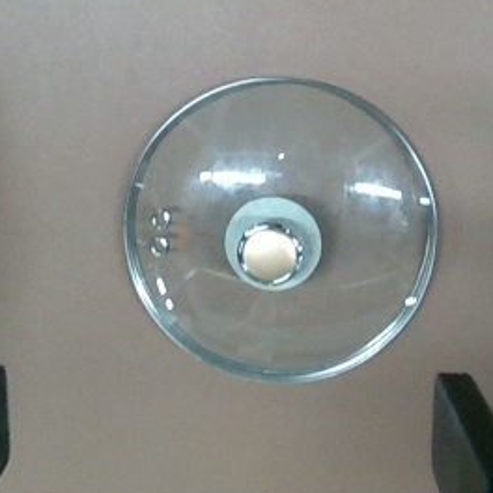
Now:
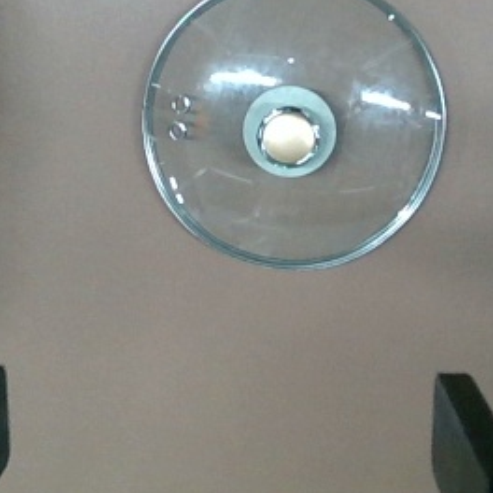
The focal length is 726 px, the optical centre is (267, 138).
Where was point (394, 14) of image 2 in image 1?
[375, 112]
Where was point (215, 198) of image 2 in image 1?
[207, 303]
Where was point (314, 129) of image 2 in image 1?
[296, 244]
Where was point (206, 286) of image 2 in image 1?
[201, 400]
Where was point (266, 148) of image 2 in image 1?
[247, 267]
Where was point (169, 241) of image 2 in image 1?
[159, 355]
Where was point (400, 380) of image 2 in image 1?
[410, 490]
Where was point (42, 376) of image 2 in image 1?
out of view
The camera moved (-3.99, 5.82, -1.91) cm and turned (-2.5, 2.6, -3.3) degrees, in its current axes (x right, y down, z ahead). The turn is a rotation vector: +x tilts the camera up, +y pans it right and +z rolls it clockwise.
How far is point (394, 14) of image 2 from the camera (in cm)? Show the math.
Match in image 1: (375, 112)
Lens distortion: small
Corrected for the turn = (375, 112) rotated by (2.5, -2.6, 3.3) degrees = (344, 86)
Disparity in y = 86 - 14 = 72 px
Pixels from centre = 86 - 138 = -52 px
Depth = (focal length × move down - pixels from centre × move ahead) / disparity = (726 × 5.82 - (-52) × (-1.91)) / 72 = (4225.32 - 99.32) / 72 = 4126 / 72 = 57.3 cm
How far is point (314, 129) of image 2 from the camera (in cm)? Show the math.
Match in image 1: (296, 244)
Lens distortion: small
Corrected for the turn = (296, 244) rotated by (2.5, -2.6, 3.3) degrees = (258, 212)
Disparity in y = 212 - 129 = 83 px
Pixels from centre = 212 - 138 = 74 px
Depth = (focal length × move down - pixels from centre × move ahead) / disparity = (726 × 5.82 - 74 × (-1.91)) / 83 = (4225.32 - (-141.34)) / 83 = 4366.66 / 83 = 52.6 cm
